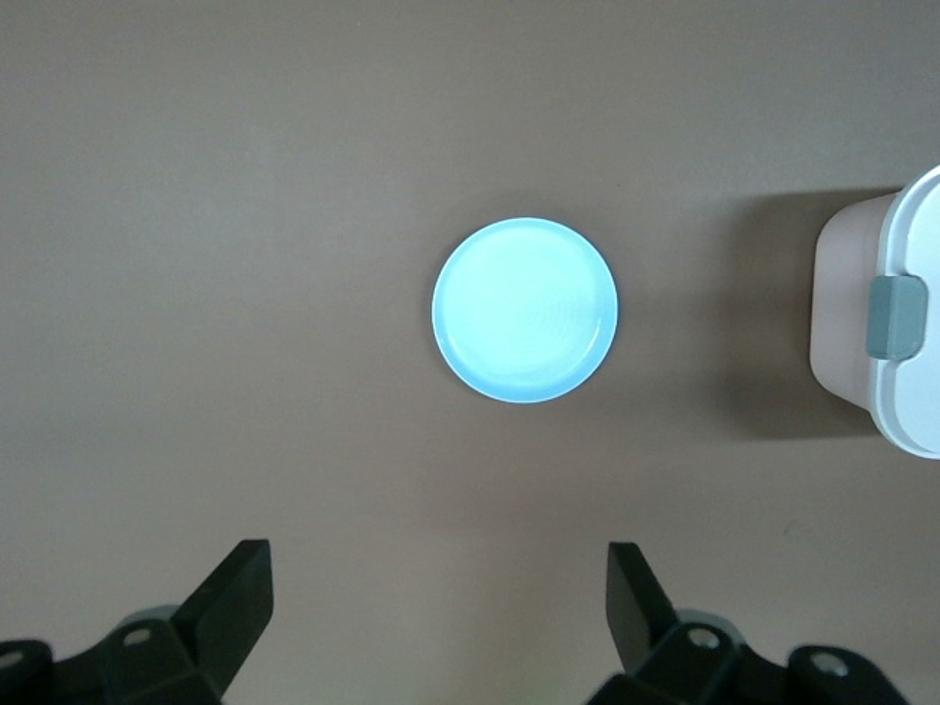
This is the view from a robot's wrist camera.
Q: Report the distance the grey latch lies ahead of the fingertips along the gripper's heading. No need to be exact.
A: Approx. 0.27 m
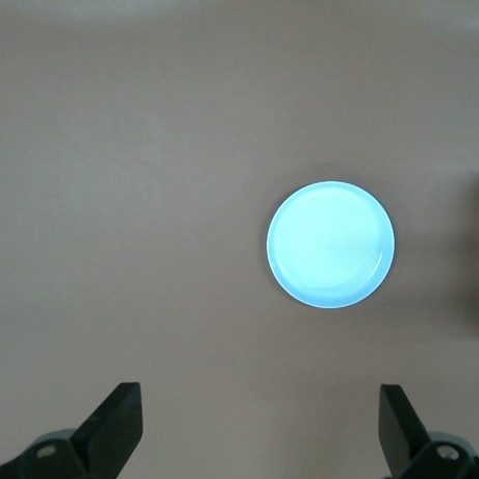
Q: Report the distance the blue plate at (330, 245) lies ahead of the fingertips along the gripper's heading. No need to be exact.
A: Approx. 0.44 m
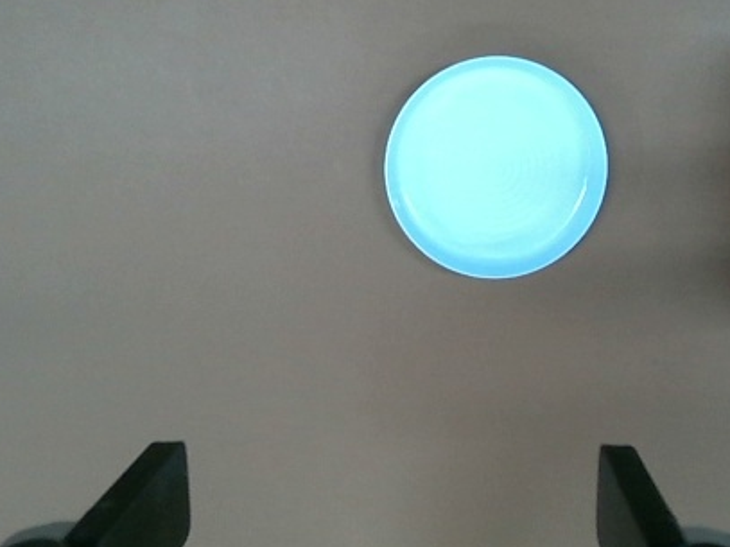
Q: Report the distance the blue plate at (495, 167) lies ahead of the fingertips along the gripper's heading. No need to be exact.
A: Approx. 0.44 m
